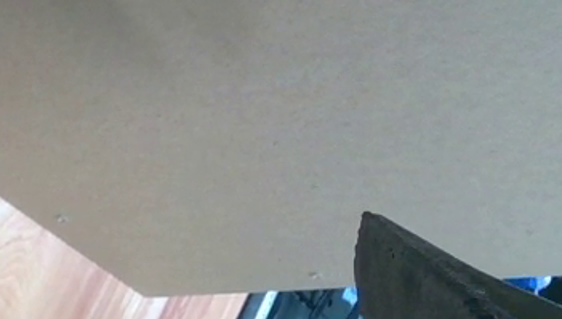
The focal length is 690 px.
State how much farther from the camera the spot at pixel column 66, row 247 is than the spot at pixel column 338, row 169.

The gap is 87 millimeters.

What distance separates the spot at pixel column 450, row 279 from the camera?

It's about 109 millimeters away.

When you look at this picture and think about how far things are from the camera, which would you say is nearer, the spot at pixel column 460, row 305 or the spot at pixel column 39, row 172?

Looks like the spot at pixel column 460, row 305.

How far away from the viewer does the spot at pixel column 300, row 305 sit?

Roughly 487 millimeters.

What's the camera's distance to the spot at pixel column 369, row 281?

I'd estimate 143 millimeters.

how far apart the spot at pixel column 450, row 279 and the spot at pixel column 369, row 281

Somewhere around 35 millimeters.

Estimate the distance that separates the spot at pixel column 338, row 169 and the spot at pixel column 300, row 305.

It's about 297 millimeters.

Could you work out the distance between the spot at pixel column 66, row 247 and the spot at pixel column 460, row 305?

Looks like 224 millimeters.

